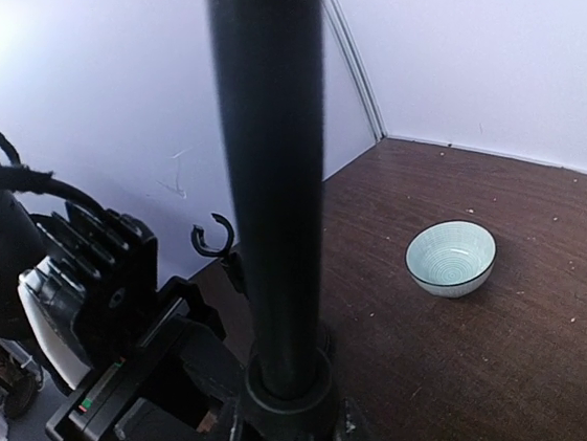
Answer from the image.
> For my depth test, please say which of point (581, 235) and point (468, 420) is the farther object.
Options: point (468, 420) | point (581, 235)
point (581, 235)
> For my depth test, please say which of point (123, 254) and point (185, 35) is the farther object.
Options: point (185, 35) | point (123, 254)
point (185, 35)
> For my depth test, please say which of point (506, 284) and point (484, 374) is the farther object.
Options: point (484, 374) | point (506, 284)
point (506, 284)
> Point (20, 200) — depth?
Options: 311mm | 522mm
522mm
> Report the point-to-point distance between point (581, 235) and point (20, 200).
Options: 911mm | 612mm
911mm
